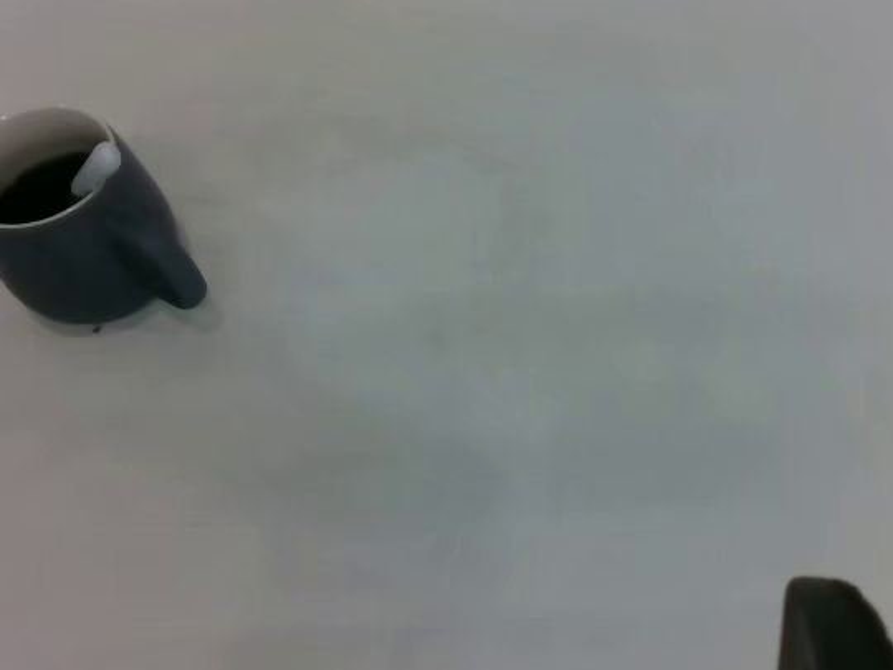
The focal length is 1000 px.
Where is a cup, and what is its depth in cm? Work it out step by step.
Position in the image: (75, 265)
Opposite edges: (104, 121), (104, 325)
Size in the image = 325 - 121 = 204 px
Actual size ≈ 11.2 cm
Depth = focal length · actual size / size in the image = 1000 · 11.2 / 204 = 54.9 cm
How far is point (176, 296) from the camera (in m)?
0.540
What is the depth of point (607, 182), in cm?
59.6
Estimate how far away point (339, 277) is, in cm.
56.5
